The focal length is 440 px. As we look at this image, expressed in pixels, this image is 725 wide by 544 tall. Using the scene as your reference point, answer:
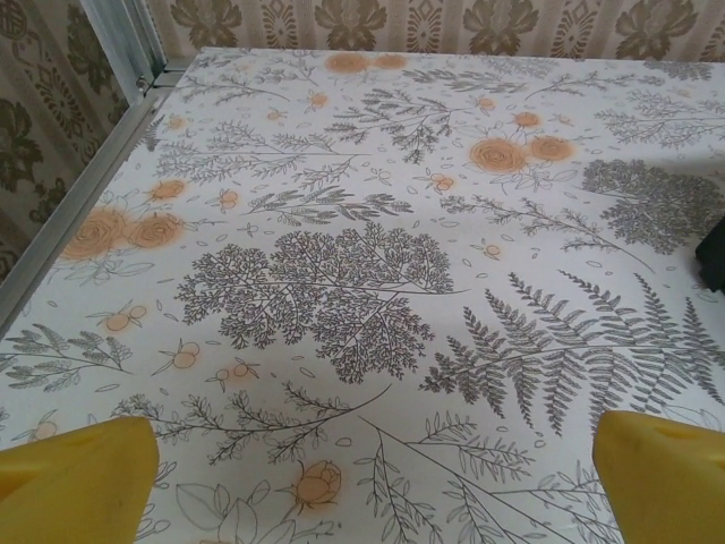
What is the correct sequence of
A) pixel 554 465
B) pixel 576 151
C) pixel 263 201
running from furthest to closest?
pixel 576 151 → pixel 263 201 → pixel 554 465

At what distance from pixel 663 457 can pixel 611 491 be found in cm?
2.0

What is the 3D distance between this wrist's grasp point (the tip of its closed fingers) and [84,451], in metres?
0.05

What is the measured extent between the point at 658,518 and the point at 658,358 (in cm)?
17.6

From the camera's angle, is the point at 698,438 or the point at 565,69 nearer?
the point at 698,438

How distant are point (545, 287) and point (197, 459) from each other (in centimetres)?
19.9

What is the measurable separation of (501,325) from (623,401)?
66 mm

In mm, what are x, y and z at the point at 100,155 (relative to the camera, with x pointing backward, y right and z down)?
(-373, -227, -100)

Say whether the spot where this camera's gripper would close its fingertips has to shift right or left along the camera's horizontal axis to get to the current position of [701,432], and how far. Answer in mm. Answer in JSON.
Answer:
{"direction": "right", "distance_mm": 58}

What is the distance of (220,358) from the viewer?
0.735ft

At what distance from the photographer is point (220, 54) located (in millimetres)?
426

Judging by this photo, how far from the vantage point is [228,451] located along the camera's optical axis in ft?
0.64

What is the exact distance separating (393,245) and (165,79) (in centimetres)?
32.0

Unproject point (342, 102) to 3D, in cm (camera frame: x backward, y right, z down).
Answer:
(-37.0, -2.0, -14.3)

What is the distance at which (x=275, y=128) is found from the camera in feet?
1.14

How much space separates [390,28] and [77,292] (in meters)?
0.36

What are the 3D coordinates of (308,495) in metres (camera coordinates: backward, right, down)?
(-0.184, -0.024, 0.094)

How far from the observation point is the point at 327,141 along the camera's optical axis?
1.104 ft

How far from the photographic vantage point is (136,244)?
0.27 meters

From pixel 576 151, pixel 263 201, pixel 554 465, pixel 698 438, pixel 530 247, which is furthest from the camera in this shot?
pixel 576 151

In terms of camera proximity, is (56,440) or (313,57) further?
(313,57)

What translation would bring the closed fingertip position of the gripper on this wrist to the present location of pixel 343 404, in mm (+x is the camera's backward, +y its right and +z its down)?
(-115, -12, 28)

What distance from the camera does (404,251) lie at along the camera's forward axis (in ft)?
0.88

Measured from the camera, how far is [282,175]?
0.31 metres

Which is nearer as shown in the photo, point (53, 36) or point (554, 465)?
point (554, 465)

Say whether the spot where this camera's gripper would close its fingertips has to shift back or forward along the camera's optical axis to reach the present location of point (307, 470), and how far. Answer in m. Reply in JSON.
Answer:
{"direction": "forward", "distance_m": 0.097}

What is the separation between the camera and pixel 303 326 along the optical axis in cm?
23.5
